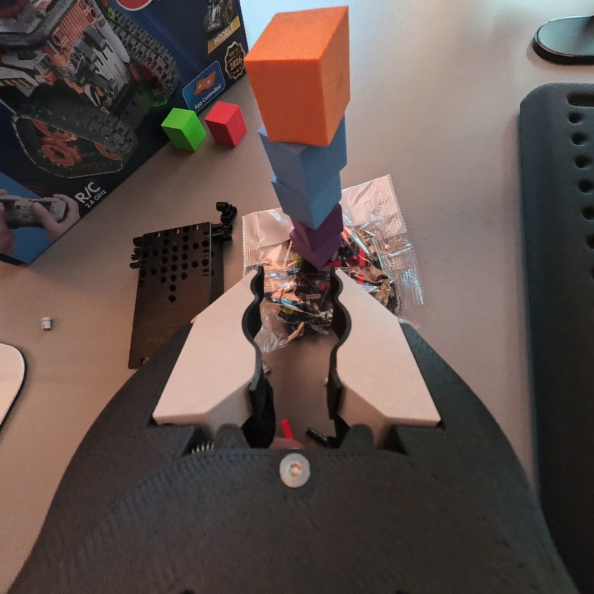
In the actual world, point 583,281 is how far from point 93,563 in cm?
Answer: 23.4 cm
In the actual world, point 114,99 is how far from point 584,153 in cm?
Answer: 36.0 cm
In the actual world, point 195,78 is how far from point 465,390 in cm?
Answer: 33.5 cm
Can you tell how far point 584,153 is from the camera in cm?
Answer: 17.4 cm
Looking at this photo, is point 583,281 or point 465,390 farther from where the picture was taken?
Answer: Point 583,281
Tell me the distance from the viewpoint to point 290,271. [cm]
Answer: 19.1 cm
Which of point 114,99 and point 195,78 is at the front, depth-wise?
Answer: Point 114,99
